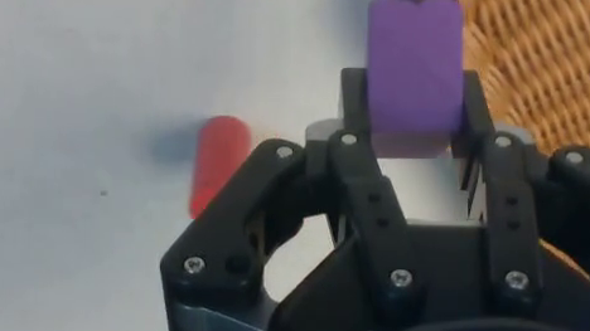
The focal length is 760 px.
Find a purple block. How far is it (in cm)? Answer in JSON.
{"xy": [415, 48], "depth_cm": 20.3}
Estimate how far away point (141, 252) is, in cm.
45.7
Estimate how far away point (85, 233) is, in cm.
44.6
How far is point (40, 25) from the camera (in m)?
0.366
